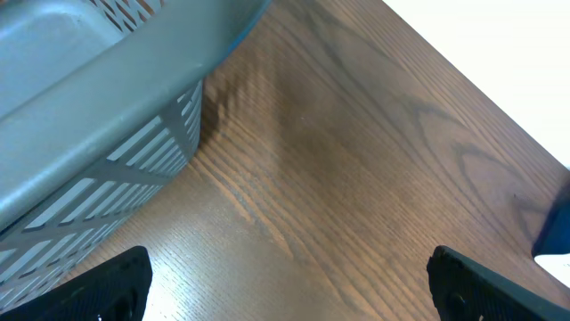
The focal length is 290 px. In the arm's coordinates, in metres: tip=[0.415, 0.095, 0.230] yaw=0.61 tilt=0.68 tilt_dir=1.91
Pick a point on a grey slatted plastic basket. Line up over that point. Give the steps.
Grey slatted plastic basket: at (101, 84)
Spot straight below the gripper: (241, 231)
Offset right in the image ≈ -0.055 m
Offset up in the image ≈ 0.051 m
Image right, in the arm's axes = (cos(yaw), sin(yaw)) = (cos(0.61), sin(0.61)) = (0.820, 0.573)
Image up, in the arm's axes = (-sin(yaw), cos(yaw)) = (-0.573, 0.820)
Move = offset right * image right + offset up * image up = -0.055 * (0.820, 0.573) + 0.051 * (-0.573, 0.820) = (-0.074, 0.010) m
Target = tip + move = (0.415, 0.095) + (-0.074, 0.010) = (0.341, 0.105) m
Distance to move = sqrt((-0.074)^2 + 0.010^2) = 0.075 m
Lined up before moving (within 0.02 m)? 0.075 >= 0.02, so no
